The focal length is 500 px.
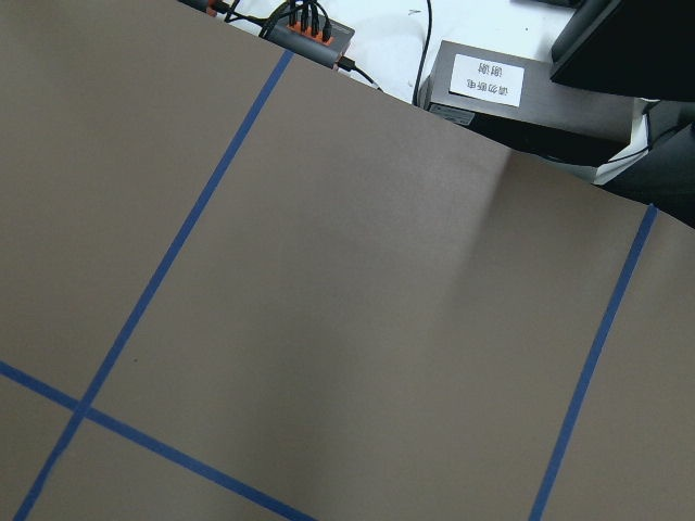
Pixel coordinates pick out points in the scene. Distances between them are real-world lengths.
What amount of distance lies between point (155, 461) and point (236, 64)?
1.274ft

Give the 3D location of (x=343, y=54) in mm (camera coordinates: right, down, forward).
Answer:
(-6, -252, 619)

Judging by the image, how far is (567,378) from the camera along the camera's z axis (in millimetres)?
464

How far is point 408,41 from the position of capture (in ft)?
2.114

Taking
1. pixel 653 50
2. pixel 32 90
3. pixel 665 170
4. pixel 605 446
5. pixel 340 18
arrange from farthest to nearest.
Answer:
pixel 340 18, pixel 665 170, pixel 32 90, pixel 605 446, pixel 653 50

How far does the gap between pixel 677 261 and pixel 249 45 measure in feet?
1.579

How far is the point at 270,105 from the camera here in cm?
50.9

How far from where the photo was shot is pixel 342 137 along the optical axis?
505 mm

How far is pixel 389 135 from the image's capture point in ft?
1.662

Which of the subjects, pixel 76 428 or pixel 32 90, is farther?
pixel 32 90

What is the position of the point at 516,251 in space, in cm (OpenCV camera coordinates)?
(16.2, -0.7, 48.7)

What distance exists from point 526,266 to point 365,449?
228 mm

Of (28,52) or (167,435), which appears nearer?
(167,435)

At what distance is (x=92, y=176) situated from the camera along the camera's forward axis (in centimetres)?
48.7

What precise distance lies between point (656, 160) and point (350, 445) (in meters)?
0.477

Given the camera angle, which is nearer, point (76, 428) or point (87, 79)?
point (76, 428)

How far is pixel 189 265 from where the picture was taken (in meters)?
0.472

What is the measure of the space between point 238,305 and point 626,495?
0.387m

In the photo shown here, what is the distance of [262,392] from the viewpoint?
45.1 centimetres

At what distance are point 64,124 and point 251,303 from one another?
261 millimetres

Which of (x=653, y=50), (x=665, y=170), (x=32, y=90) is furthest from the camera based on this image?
(x=665, y=170)

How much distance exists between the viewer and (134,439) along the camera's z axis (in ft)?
1.440

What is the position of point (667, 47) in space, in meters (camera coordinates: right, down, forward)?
(0.266, -0.177, 0.416)
